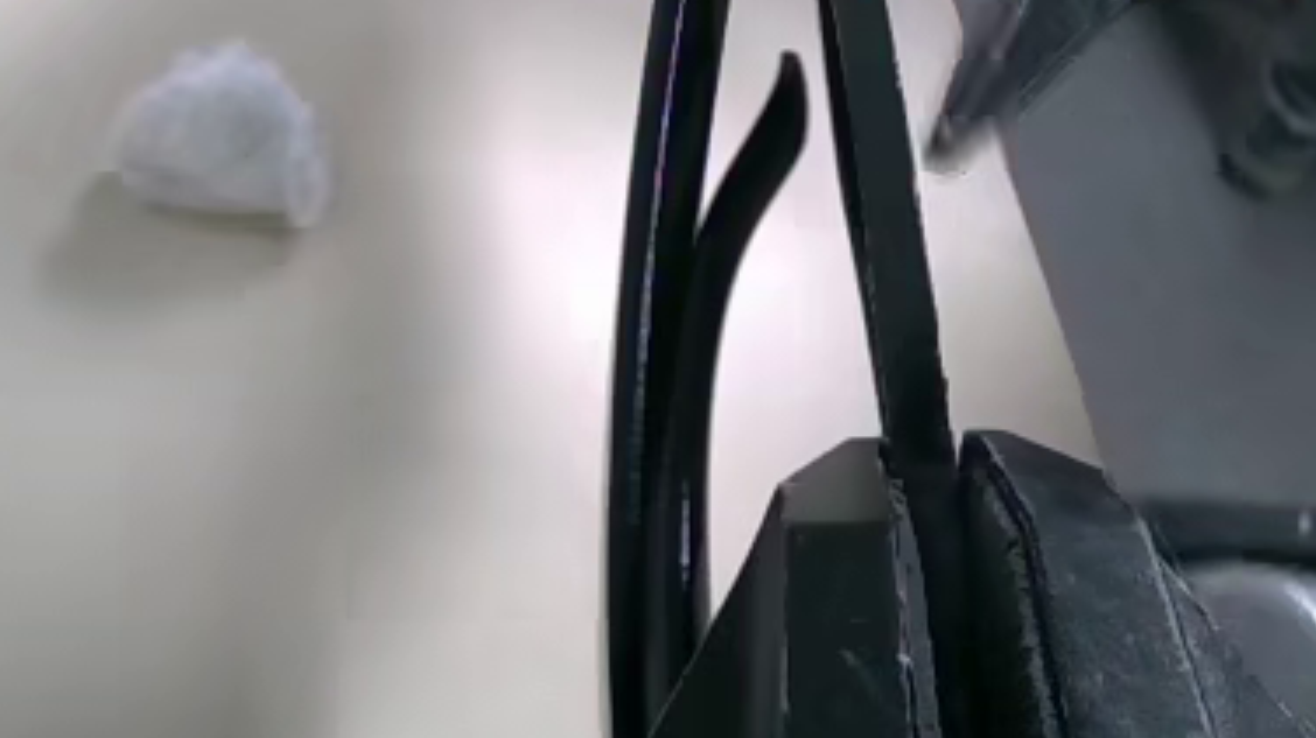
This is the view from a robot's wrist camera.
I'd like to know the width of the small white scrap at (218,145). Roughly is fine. 0.03 m
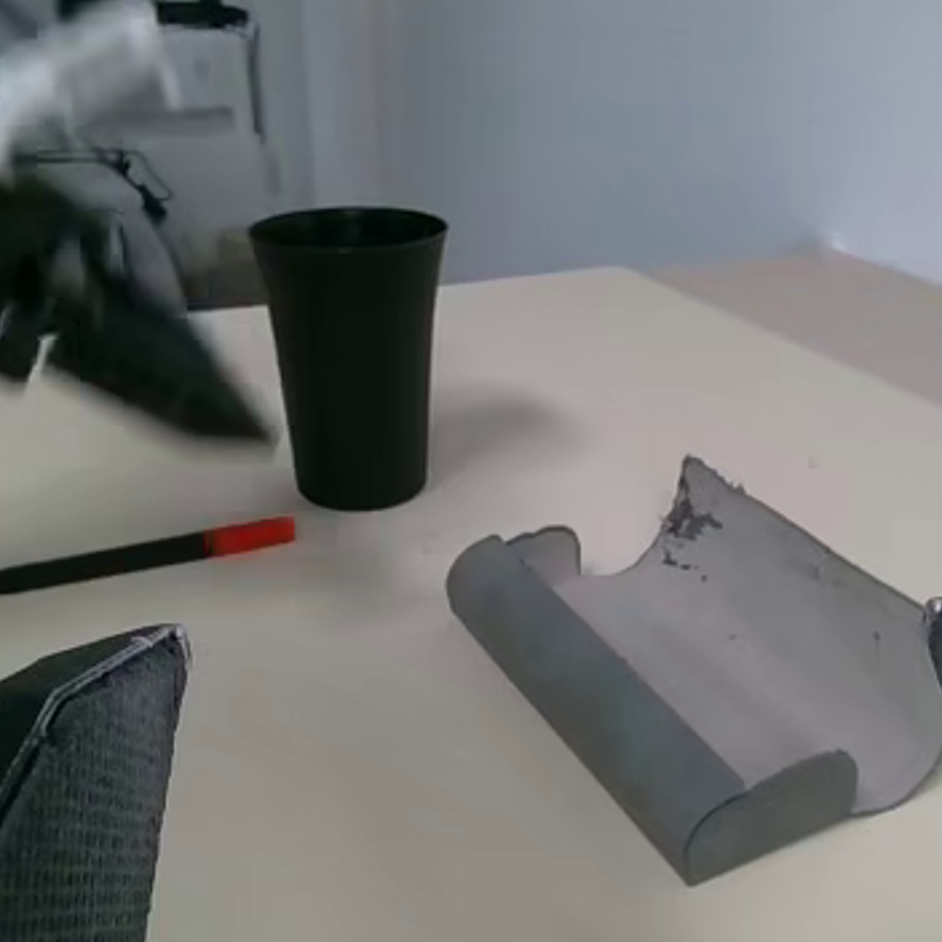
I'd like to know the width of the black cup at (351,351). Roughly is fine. 0.06 m
